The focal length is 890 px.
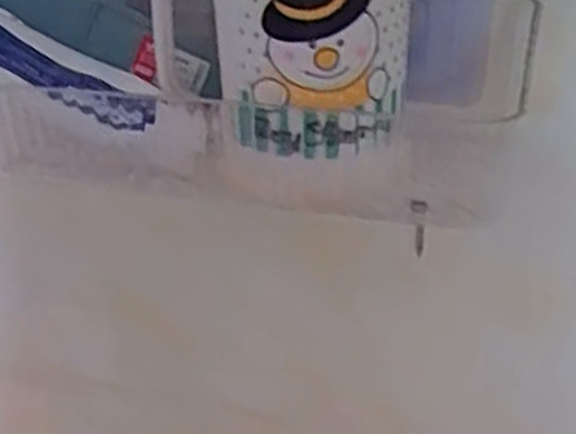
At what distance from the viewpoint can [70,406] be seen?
60.7 cm

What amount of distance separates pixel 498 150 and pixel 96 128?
192mm

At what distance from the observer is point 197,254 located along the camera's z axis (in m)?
0.52

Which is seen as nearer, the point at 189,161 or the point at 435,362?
the point at 189,161

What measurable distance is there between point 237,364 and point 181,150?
0.21 meters

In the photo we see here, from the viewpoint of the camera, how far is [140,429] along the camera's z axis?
0.60 meters

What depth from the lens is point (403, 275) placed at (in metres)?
0.47

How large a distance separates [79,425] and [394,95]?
36.1 centimetres

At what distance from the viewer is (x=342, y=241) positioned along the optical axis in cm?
47.6

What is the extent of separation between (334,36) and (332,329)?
0.726 ft

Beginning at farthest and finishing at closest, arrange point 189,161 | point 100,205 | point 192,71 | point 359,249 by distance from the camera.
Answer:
1. point 100,205
2. point 359,249
3. point 192,71
4. point 189,161

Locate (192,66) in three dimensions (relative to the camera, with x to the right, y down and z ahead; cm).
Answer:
(-4.6, -7.3, 42.7)

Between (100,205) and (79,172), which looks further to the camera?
(100,205)

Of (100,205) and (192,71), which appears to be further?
(100,205)

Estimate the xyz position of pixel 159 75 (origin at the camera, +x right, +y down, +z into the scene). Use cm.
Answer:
(-5.9, -6.5, 40.6)

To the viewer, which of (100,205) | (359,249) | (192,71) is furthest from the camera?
(100,205)

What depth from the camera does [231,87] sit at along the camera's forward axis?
0.37 meters

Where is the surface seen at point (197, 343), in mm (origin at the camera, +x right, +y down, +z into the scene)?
(-57, 79, 556)

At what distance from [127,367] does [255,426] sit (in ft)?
0.30

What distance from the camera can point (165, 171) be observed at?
1.276 feet

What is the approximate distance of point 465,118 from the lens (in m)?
0.42

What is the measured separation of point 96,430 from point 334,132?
13.59 inches

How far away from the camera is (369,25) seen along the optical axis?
34.8cm
